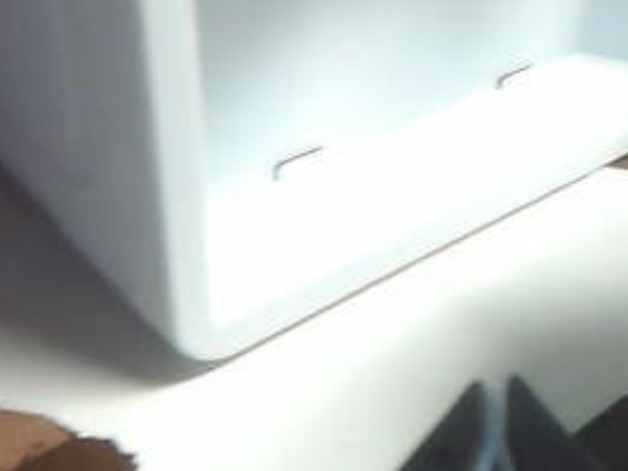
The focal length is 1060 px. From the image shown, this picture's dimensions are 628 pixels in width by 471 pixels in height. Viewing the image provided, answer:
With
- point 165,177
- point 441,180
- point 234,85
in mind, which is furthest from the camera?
point 441,180

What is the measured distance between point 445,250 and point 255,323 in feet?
0.248

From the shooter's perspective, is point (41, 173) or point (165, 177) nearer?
point (165, 177)

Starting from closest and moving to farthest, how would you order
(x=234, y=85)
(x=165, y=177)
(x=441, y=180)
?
(x=165, y=177) → (x=234, y=85) → (x=441, y=180)

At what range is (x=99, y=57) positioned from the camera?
275 millimetres

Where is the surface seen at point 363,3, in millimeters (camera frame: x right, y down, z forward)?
(15, -74, 338)

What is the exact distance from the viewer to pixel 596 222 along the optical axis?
37.3 cm

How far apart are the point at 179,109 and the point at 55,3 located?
0.148 ft

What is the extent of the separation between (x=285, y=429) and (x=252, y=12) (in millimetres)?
120

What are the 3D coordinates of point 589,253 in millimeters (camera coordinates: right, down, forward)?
(94, 7, 360)

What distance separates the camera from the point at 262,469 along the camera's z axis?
0.981ft

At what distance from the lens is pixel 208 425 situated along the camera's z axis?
314mm

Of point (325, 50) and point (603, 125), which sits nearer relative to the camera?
point (325, 50)

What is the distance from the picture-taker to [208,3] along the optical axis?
0.999 feet

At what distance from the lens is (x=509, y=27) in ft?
1.272

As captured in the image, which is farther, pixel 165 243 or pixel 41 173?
pixel 41 173

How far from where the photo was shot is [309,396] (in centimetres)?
31.8

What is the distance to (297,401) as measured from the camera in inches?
12.51

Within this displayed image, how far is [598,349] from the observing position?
0.323m

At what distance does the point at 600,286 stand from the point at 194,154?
0.147 metres

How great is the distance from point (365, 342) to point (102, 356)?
7.9cm

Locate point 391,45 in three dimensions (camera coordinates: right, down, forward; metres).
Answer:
(0.026, -0.064, 0.357)

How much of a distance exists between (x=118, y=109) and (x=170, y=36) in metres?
0.033
